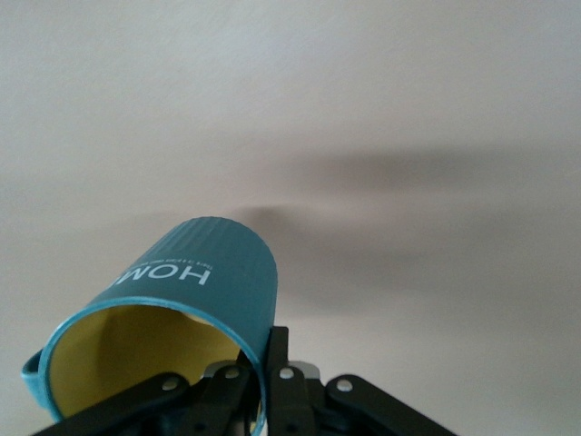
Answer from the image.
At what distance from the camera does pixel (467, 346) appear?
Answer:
316 mm.
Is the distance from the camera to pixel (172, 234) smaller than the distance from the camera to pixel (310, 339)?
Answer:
Yep.
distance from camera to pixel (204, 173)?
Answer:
278 mm.
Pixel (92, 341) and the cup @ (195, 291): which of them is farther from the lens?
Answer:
Pixel (92, 341).
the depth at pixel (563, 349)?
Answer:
309 mm.
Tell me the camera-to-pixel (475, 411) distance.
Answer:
340 mm.
